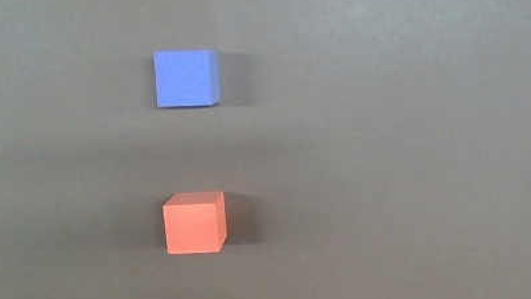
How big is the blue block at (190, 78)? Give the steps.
Physical size ~ 6.6 cm
Opposite edges: (156, 80), (216, 77)
Size in pixels = sqrt((216 - 156)**2 + (80 - 77)**2) = 60 px
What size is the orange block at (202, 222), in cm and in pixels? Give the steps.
Physical size ~ 6.9 cm
Opposite edges: (165, 224), (225, 221)
Size in pixels = sqrt((225 - 165)**2 + (224 - 221)**2) = 60 px
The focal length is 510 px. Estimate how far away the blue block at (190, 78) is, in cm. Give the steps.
Depth = focal length * physical size / size in pixels = 510 * 6.6 / 60 = 56.1 cm
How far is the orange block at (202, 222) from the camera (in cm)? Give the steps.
Depth = focal length * physical size / size in pixels = 510 * 6.9 / 60 = 58.6 cm
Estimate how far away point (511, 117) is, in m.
0.63
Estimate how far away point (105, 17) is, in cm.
60.1
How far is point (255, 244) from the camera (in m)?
0.67
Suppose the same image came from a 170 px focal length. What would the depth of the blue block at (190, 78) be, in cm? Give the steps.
Depth = focal length * physical size / size in pixels = 170 * 6.6 / 60 = 18.7 cm
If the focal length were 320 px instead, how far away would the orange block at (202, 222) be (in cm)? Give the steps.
Depth = focal length * physical size / size in pixels = 320 * 6.9 / 60 = 36.8 cm
